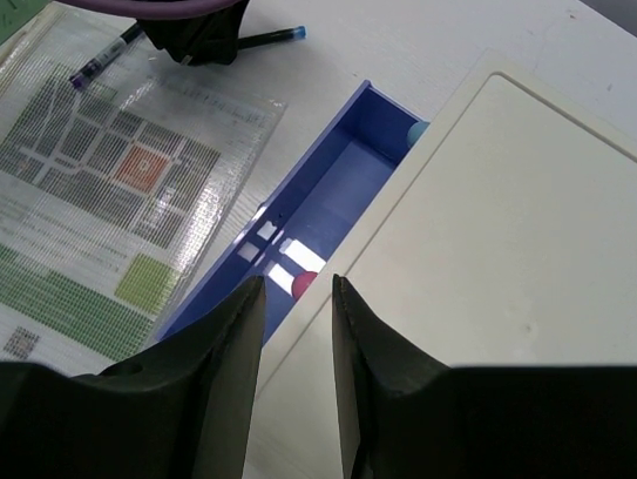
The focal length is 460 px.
Say how far pixel <261, 26> is from the box near <505, 254>.
32.5 cm
How far back from the lens is the box near <505, 254>?
20.9 cm
distance camera the drawer near <329, 183>
38.3 cm
